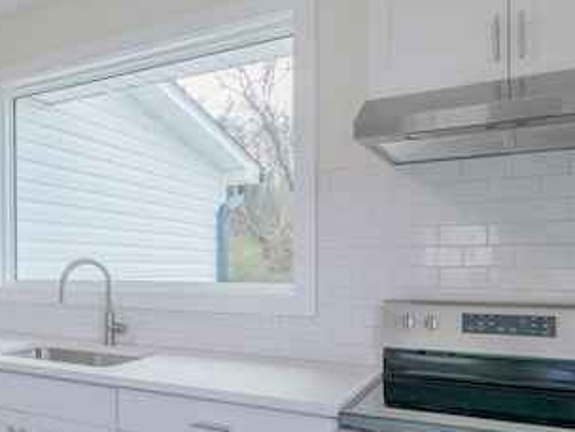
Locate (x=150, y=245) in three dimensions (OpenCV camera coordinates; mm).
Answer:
(-738, 158, 2984)

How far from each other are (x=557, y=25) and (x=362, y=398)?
111 centimetres

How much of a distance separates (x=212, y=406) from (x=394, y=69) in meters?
1.15

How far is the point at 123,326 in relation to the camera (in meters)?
2.47

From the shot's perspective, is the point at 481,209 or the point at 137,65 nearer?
the point at 481,209

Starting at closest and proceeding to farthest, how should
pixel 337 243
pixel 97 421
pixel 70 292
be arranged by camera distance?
pixel 97 421
pixel 337 243
pixel 70 292

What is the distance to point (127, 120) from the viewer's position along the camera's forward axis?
3073 mm

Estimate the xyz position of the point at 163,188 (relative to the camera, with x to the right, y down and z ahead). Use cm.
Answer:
(-67, -14, 303)

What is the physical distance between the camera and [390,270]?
208cm

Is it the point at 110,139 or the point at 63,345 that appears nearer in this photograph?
the point at 63,345

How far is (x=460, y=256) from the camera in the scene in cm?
201

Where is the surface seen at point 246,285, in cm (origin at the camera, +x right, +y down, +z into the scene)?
(-18, 30, 245)

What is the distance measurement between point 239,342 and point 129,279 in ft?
2.54

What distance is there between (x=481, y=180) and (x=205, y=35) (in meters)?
1.27

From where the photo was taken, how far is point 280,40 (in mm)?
2480

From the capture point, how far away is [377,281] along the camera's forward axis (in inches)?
82.6

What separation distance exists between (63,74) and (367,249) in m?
1.81

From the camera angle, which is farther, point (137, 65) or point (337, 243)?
point (137, 65)

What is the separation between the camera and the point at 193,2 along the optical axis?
8.27 ft

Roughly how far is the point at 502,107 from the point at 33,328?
7.73 ft

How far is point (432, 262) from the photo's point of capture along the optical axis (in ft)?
6.68

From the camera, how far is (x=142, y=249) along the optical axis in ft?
9.82

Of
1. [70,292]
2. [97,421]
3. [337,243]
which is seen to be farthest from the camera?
[70,292]
